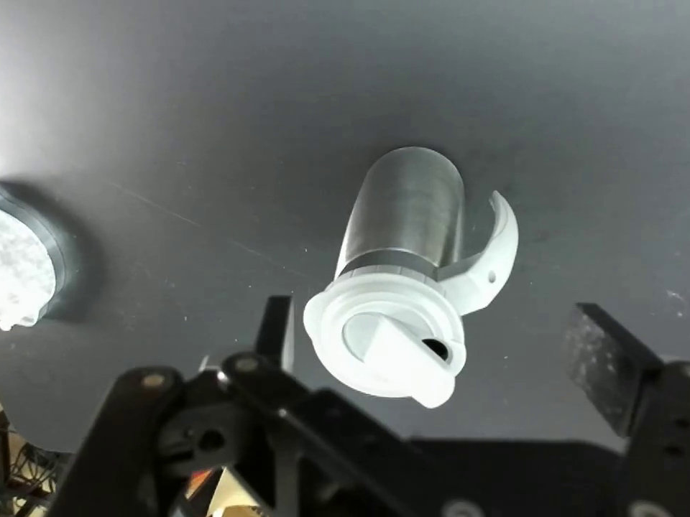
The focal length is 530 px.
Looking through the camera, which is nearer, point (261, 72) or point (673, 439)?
point (673, 439)

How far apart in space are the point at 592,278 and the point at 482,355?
141mm

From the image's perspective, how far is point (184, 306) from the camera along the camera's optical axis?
2.059ft

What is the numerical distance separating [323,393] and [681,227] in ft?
1.60

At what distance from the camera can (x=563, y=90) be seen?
0.44 m

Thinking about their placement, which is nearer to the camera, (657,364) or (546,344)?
(657,364)

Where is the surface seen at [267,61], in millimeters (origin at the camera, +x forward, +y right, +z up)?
(471, -69, 176)

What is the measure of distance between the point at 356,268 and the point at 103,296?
0.46 metres

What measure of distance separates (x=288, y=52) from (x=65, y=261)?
37.9 cm

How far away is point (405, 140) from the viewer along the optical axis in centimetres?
48.3

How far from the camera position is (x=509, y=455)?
9.3cm

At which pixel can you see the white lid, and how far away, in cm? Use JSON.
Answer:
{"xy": [360, 334], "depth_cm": 29.8}

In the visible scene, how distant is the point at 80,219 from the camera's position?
593 millimetres

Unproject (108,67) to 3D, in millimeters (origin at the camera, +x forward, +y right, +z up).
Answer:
(500, -226, 182)

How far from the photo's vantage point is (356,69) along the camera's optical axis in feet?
1.51

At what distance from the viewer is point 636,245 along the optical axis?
49.3cm

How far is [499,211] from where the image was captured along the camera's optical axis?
34.6cm

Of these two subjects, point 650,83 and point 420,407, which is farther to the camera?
point 420,407
